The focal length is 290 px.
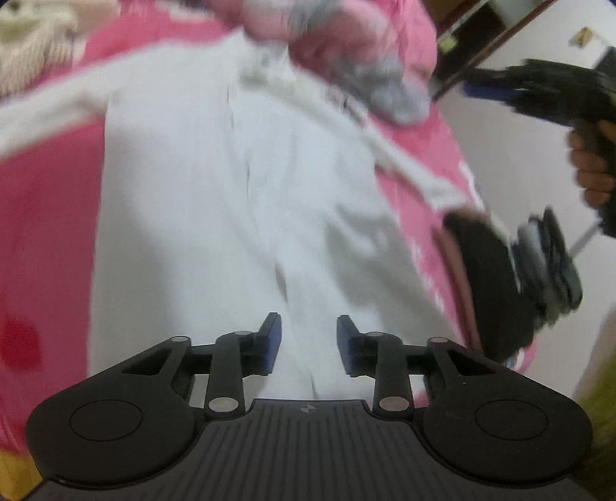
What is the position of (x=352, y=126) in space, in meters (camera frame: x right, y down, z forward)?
(0.075, -0.220, 0.453)

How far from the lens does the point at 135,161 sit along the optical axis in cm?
22.7

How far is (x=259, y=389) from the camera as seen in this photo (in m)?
0.207

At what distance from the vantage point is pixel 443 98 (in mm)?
1787

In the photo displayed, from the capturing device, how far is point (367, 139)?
454 millimetres

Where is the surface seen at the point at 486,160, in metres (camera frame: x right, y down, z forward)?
(1.103, -0.585, 1.446)

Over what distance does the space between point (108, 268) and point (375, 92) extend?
584 millimetres

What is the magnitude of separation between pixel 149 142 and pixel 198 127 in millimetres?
65

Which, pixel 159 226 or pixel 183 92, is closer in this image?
pixel 159 226

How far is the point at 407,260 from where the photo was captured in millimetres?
344

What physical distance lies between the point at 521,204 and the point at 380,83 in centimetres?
125.5

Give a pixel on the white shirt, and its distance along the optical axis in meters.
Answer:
[239,216], 0.274 meters

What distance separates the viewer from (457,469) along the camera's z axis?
3.6cm

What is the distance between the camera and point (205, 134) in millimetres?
291

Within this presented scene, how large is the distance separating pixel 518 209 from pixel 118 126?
1708 millimetres

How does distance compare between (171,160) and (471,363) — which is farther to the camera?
(171,160)

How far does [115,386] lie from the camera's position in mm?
56

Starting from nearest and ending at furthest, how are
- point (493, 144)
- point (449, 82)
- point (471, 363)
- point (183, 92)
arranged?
point (471, 363) < point (183, 92) < point (493, 144) < point (449, 82)
